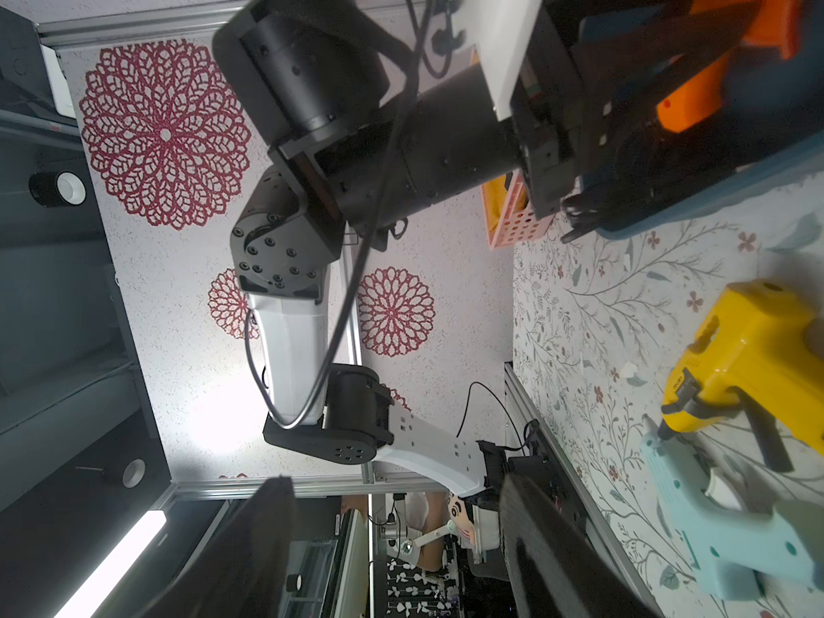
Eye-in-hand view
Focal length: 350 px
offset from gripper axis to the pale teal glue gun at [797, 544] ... 19.0 cm to the right, 8.1 cm down
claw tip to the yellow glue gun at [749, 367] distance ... 20.9 cm
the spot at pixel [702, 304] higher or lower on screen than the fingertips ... higher
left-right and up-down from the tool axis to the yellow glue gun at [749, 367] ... 18.7 cm to the right, 2.4 cm down
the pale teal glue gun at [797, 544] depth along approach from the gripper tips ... 3.8 cm
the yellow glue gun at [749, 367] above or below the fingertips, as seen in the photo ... above
